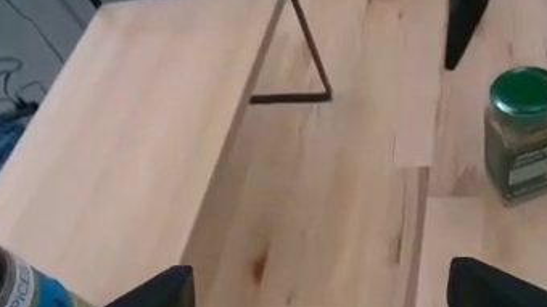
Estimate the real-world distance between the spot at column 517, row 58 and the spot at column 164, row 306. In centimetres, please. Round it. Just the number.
51
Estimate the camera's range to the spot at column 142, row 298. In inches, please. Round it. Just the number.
3
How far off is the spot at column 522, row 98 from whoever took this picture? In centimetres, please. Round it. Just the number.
35
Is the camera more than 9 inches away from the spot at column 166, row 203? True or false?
True
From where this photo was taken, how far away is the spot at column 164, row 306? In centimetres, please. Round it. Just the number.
9
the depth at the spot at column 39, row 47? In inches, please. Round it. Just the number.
97
